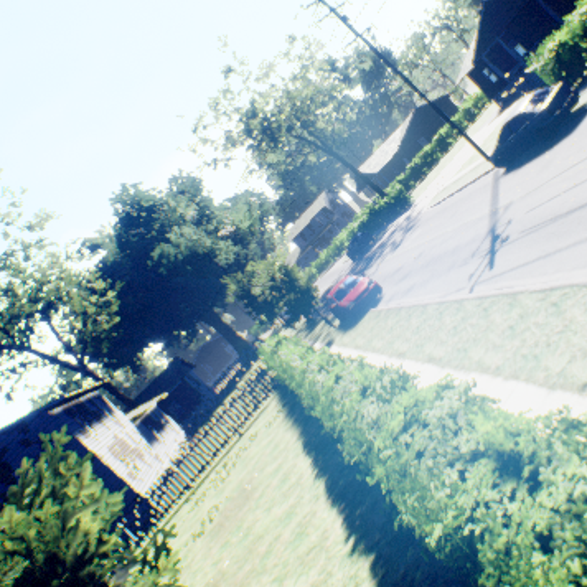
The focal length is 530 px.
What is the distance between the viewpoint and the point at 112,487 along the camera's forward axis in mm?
32478

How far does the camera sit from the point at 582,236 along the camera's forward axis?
9.45m

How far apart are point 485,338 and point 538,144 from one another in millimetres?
12808

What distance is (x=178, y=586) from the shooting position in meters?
12.5

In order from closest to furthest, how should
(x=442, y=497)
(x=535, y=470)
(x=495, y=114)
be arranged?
(x=535, y=470) < (x=442, y=497) < (x=495, y=114)

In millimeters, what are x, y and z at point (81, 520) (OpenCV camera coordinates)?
(-4091, 4397, 12628)

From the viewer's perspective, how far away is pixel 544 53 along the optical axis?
787 inches

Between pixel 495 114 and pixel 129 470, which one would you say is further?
pixel 495 114

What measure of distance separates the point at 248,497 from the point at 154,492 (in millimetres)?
12505

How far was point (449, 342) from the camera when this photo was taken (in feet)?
37.8

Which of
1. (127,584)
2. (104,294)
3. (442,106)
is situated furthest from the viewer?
(104,294)

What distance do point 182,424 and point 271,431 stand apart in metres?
38.8

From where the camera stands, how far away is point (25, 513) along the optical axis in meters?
10.6

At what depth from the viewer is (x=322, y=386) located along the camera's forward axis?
35.6ft

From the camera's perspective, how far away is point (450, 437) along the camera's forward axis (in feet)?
15.7

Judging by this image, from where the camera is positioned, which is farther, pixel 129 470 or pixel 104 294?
pixel 104 294

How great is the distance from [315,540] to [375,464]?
5.91 m

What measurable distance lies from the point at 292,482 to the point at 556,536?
12.4m

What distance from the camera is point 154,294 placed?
66.7 meters

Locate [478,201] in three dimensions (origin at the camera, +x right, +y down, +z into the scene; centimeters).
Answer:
(770, -378, 2057)

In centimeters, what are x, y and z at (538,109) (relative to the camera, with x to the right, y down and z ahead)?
(880, -657, 1699)

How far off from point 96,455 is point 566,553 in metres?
32.6

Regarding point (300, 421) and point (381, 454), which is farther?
point (300, 421)
